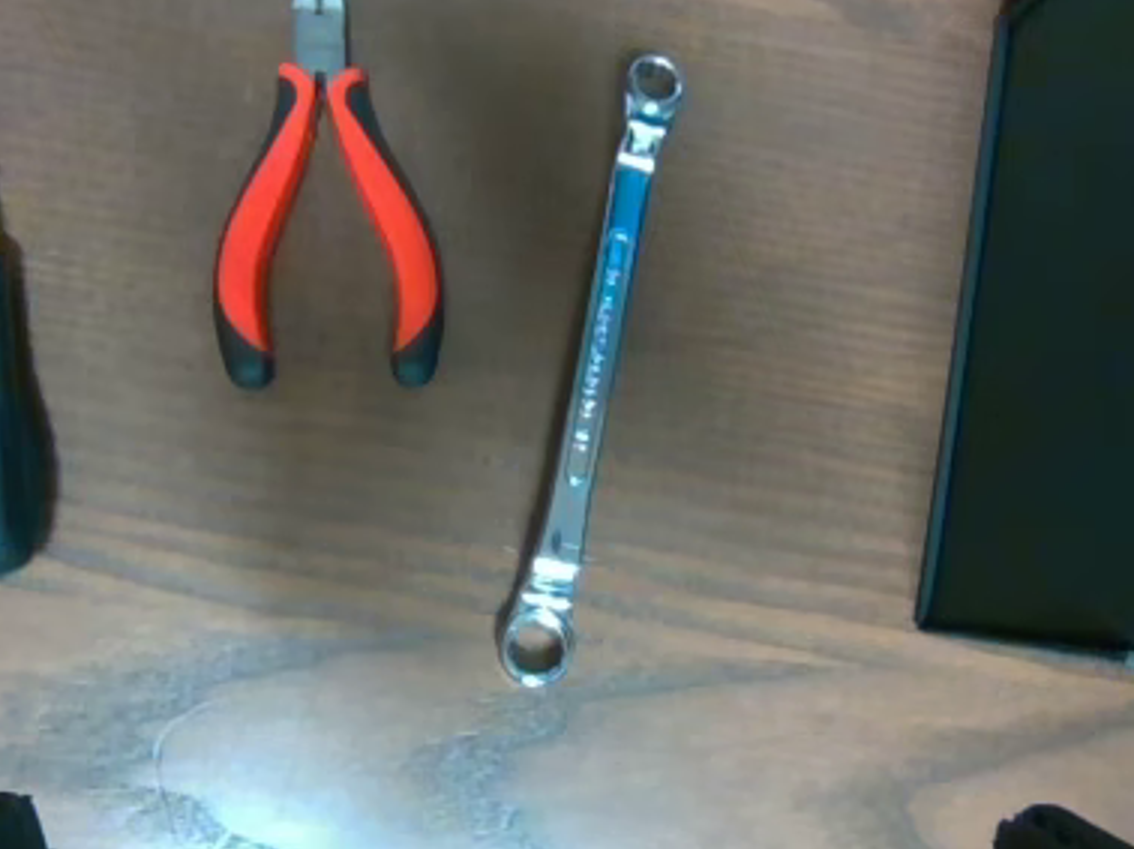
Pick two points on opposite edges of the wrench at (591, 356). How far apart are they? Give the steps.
True span ≈ 16.9 cm
Edges: (526, 686), (652, 54)
Span in the image = sqrt((652 - 526)^2 + (686 - 54)^2) = 644 px
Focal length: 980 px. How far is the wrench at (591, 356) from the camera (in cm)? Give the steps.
Depth = focal length * true span / span in the image = 980 * 16.9 / 644 = 25.7 cm
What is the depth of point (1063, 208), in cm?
23.8
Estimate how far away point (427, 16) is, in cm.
25.8
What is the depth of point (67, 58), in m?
0.24
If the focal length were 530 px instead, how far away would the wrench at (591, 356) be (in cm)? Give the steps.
Depth = focal length * true span / span in the image = 530 * 16.9 / 644 = 13.9 cm
